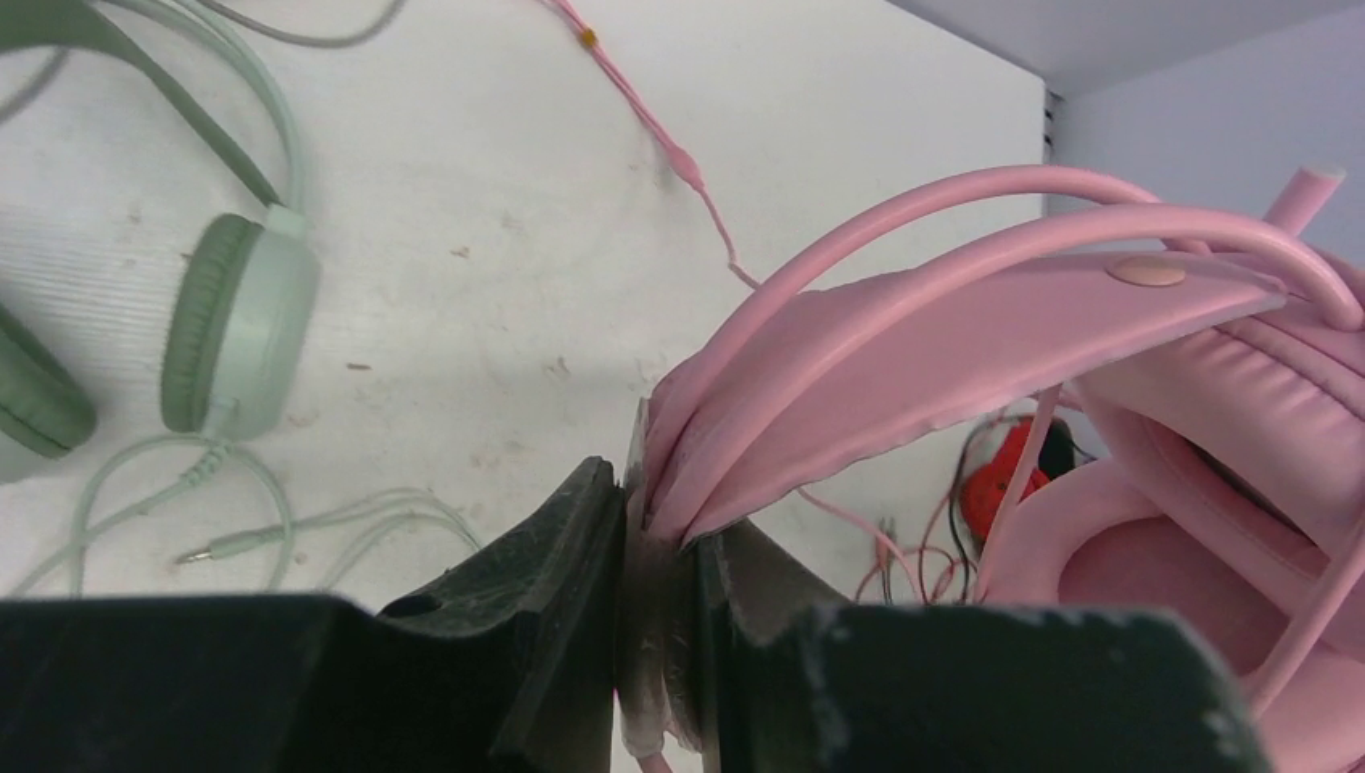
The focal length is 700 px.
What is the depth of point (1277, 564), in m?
0.149
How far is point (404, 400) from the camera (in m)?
0.413
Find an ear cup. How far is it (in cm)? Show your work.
Pixel: (214, 269)
Endpoints: (170, 429), (234, 215)
Size in the image = √((234 − 170)² + (429 − 215)²) = 223 px
True size ≈ 9.6 cm
Distance = focal length × true size / size in the image = 700 × 9.6 / 223 = 30.1 cm
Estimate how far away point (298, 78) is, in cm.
37.7
